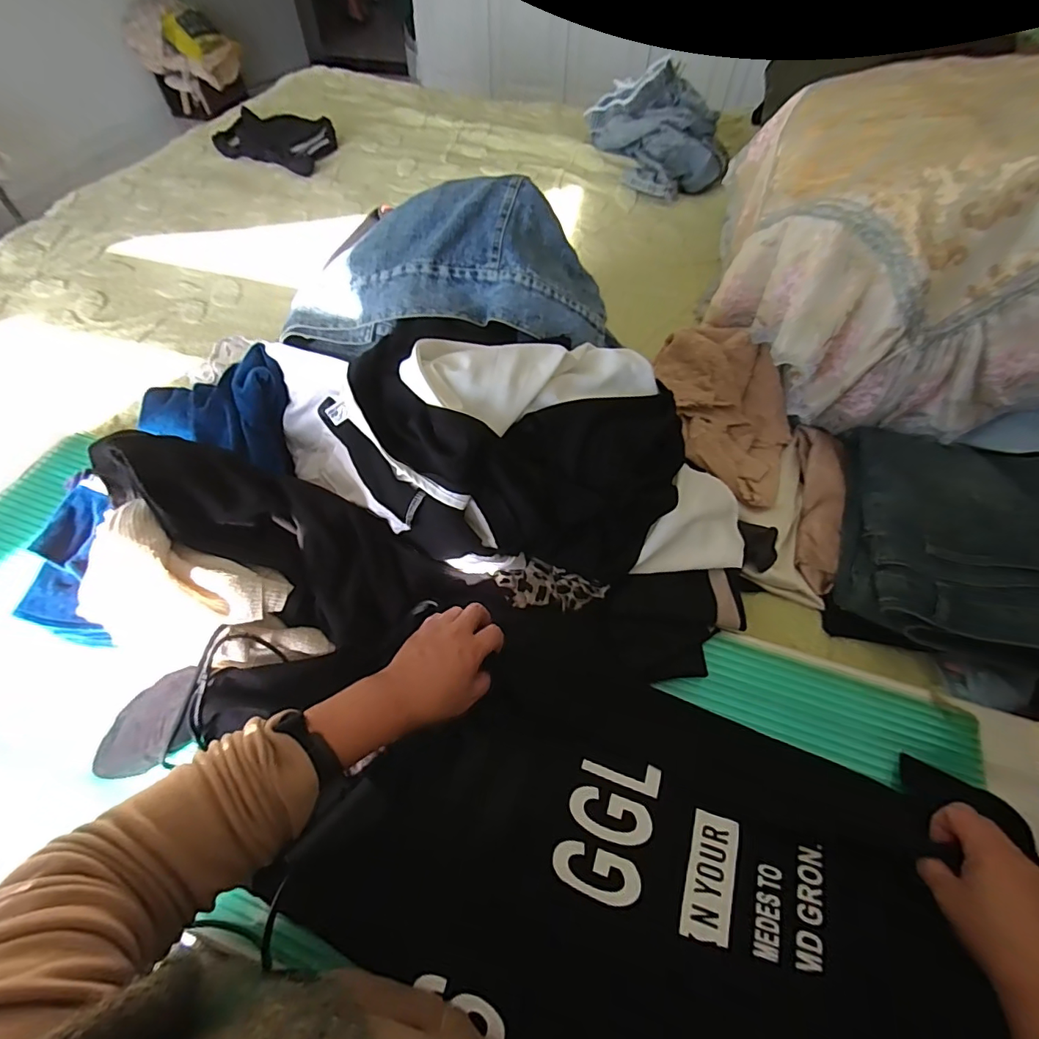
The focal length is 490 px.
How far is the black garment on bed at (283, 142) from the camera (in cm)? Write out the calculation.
Edge pixels: (214, 134), (336, 149)
Physical size ≈ 34.1 cm
Size in the image = √((336 - 214)² + (149 - 134)²) = 123 px
Distance from the camera = focal length · physical size / size in the image = 490 · 34.1 / 123 = 135.8 cm
